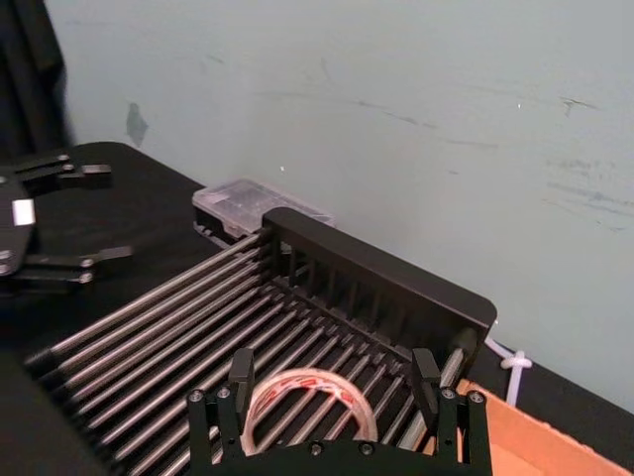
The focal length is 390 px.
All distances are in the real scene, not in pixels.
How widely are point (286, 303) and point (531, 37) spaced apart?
0.967ft

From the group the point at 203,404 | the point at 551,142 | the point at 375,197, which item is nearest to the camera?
the point at 203,404

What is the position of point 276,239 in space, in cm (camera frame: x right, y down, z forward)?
(-4.0, -0.4, 37.0)

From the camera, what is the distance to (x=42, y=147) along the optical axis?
843 millimetres

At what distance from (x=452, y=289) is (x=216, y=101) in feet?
1.328

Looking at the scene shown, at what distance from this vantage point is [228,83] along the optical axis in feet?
1.645

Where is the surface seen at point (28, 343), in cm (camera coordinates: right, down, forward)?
(-24.8, 8.5, 32.9)

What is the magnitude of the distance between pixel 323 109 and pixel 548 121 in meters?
0.217

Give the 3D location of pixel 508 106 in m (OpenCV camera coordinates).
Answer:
(0.148, -0.107, 0.303)

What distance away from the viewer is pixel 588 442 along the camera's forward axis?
0.295 metres

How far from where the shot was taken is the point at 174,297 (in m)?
0.302

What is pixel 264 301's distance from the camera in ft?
1.234

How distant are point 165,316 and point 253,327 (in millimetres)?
77

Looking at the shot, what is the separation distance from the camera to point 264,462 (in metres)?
0.114

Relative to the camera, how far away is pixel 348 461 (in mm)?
113

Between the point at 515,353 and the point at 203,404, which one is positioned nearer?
the point at 203,404

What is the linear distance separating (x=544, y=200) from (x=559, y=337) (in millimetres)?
128

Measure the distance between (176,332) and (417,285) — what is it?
0.196 m

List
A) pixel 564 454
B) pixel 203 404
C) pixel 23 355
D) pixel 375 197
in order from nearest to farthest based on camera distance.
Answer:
1. pixel 203 404
2. pixel 564 454
3. pixel 23 355
4. pixel 375 197

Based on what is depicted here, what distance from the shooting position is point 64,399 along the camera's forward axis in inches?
10.00

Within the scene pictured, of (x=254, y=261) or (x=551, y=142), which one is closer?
(x=551, y=142)

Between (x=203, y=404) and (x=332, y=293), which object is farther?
(x=332, y=293)

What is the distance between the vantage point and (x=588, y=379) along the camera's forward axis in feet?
1.119
